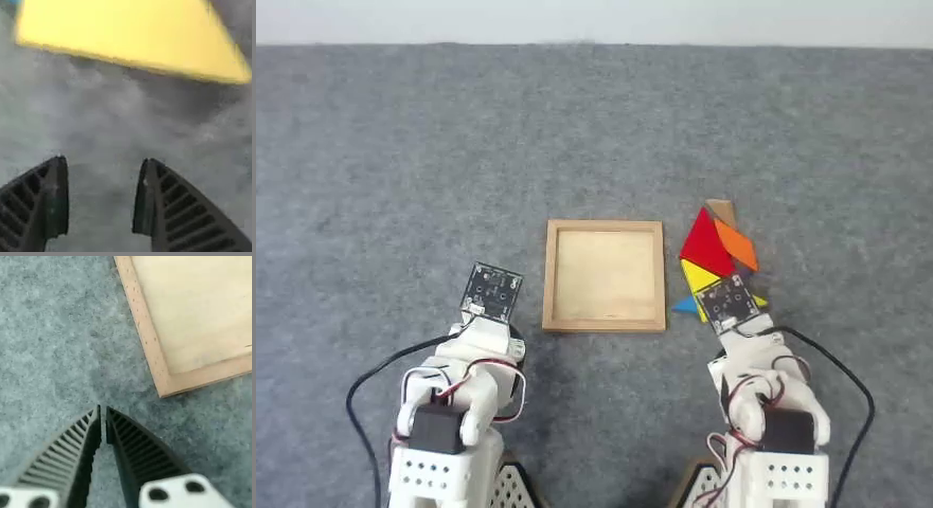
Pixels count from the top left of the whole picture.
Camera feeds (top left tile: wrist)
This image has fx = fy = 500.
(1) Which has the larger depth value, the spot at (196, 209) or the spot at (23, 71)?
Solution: spot at (23, 71)
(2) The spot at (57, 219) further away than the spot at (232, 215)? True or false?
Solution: false
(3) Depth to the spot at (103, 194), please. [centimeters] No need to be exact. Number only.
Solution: 14
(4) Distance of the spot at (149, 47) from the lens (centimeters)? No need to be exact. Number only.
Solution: 13
